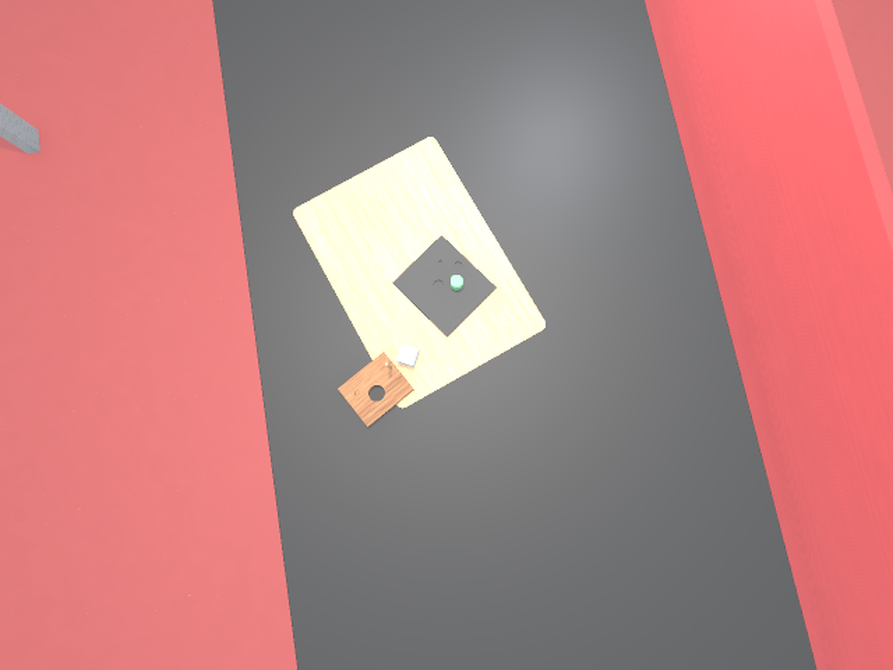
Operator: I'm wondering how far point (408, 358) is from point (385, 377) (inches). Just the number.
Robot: 2
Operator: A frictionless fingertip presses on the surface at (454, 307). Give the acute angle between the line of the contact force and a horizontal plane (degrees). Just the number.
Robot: 90
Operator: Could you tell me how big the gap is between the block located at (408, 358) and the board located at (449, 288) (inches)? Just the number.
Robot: 2
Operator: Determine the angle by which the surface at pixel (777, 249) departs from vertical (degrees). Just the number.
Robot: 0
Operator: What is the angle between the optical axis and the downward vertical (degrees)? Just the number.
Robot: 9
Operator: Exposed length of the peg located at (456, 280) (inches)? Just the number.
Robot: 1
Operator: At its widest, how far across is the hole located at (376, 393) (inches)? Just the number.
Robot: 1
